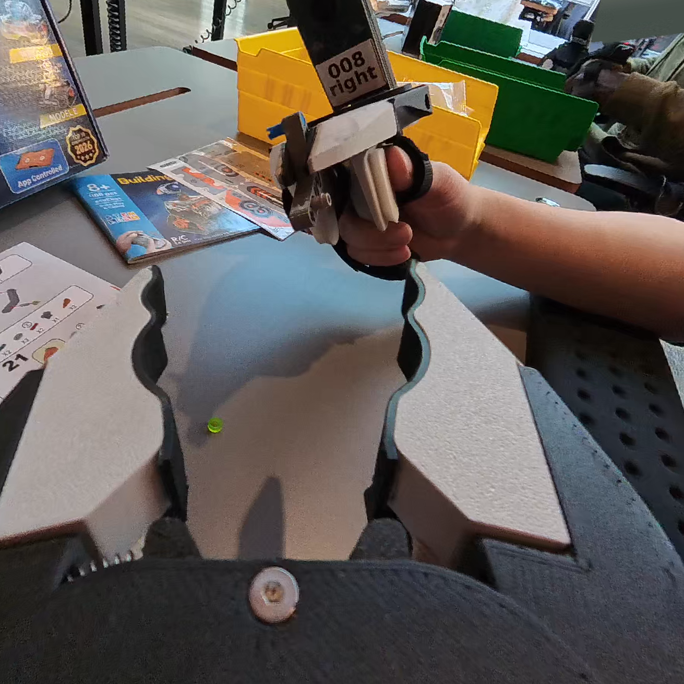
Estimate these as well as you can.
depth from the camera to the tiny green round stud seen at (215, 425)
226 millimeters.
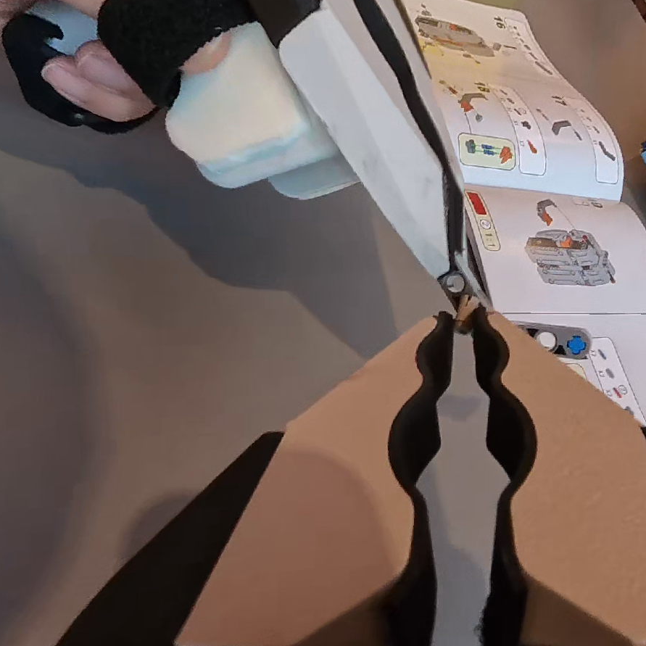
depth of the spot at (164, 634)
70 millimeters.
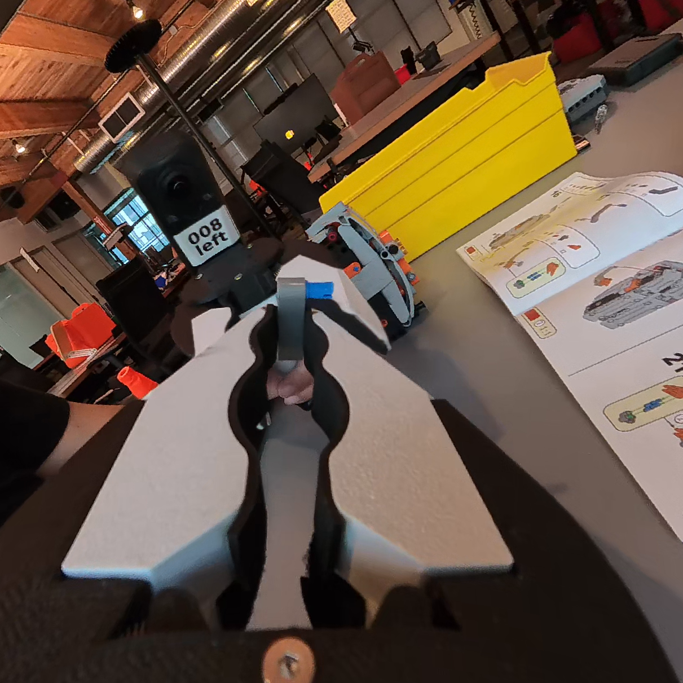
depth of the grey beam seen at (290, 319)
136 millimeters.
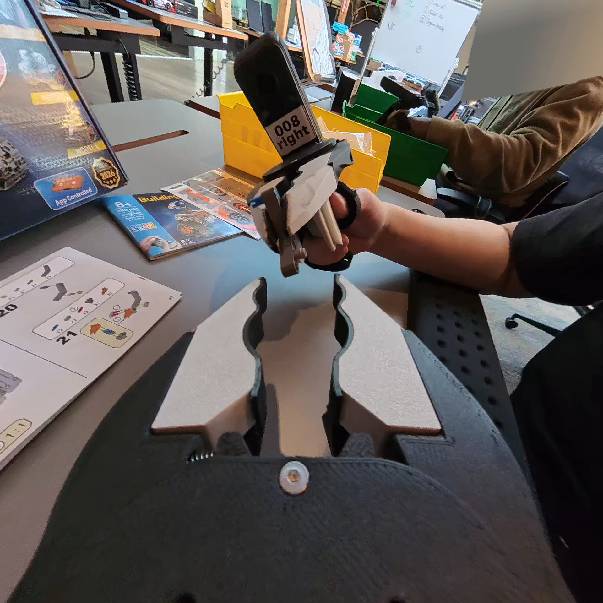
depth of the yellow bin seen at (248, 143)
434 millimeters.
